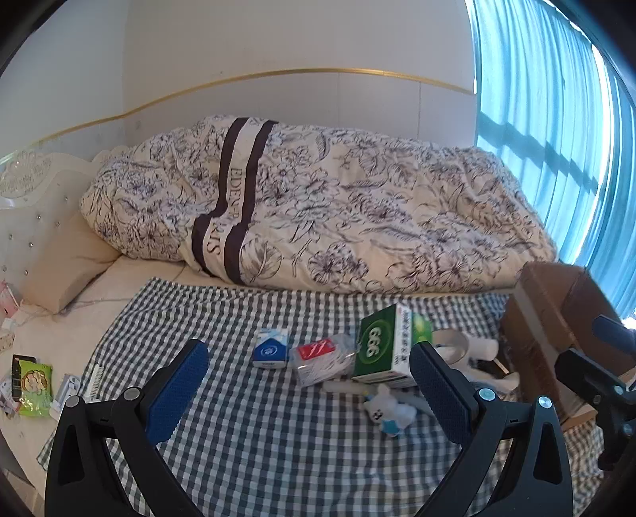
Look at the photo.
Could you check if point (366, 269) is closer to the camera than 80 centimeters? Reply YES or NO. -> YES.
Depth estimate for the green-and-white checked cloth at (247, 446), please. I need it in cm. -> Seen from the camera, the green-and-white checked cloth at (247, 446) lies at a depth of 25.9 centimeters.
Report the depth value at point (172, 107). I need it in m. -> Along the camera's viewing axis, point (172, 107) is 0.998 meters out.
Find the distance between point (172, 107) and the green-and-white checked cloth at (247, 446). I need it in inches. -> The straight-line distance between point (172, 107) and the green-and-white checked cloth at (247, 446) is 60.8 inches.
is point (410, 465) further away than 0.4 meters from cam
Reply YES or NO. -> NO.
